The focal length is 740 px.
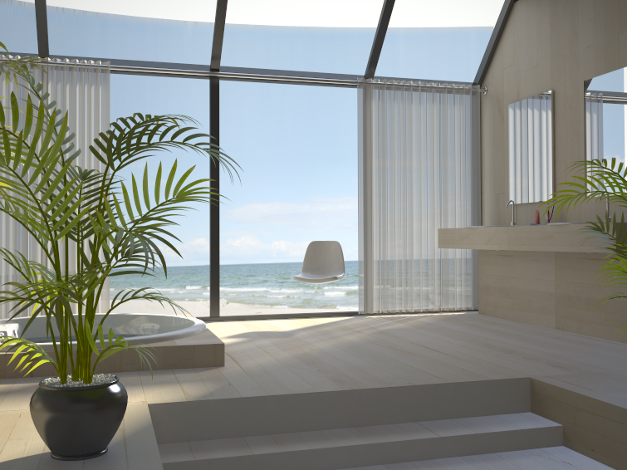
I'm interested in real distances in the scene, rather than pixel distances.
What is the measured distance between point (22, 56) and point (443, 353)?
3971 millimetres

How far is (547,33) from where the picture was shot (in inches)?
228

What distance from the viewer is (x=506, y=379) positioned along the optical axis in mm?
3574

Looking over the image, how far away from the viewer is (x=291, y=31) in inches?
658

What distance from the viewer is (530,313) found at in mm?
5814

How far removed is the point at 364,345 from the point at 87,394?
264cm

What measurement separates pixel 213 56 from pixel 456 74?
11569 millimetres

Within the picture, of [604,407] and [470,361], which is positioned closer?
[604,407]

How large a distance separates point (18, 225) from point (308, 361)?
2821 millimetres

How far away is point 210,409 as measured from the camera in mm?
3190

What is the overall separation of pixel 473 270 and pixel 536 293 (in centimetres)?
107

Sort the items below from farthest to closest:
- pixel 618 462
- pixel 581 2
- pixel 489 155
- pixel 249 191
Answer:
pixel 249 191
pixel 489 155
pixel 581 2
pixel 618 462

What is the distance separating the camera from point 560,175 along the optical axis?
563 centimetres

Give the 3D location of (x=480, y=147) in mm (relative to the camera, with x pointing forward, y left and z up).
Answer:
(6864, -1573, 826)

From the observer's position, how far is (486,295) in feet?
21.3

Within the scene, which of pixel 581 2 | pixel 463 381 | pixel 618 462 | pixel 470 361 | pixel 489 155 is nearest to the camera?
pixel 618 462

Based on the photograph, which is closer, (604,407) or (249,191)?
(604,407)

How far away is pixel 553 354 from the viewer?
429cm

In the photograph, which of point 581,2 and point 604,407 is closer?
point 604,407

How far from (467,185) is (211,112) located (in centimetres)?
241

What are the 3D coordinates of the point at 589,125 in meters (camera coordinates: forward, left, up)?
(5.29, -2.01, 0.80)

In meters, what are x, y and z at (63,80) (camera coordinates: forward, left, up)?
(5.81, 1.96, 1.21)

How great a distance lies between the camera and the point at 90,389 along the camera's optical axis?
232 centimetres
